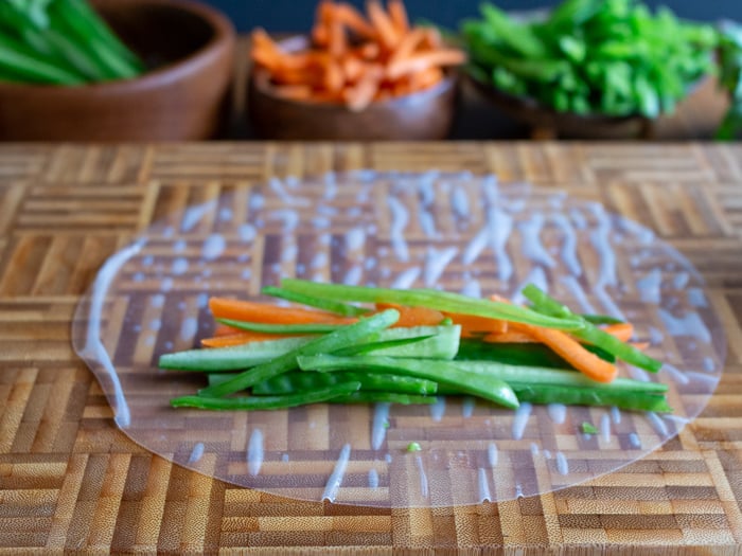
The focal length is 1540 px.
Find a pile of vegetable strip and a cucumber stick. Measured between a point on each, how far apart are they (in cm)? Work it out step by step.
Pile of vegetable strip: pixel (409, 351), depth ≈ 52.5 cm
Cucumber stick: pixel (280, 346), depth ≈ 52.9 cm
Offset in the image plane ≈ 4.4 cm
Depth offset = 52.9 − 52.5 = 0.4 cm
Total distance = √(offset in the image plane² + depth offset²) = √(4.4² + 0.4²) = 4.4 cm
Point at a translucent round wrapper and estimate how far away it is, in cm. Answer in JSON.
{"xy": [391, 256], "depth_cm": 59.8}
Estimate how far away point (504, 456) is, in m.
0.504
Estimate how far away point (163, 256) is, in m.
0.596
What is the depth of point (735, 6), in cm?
88.6
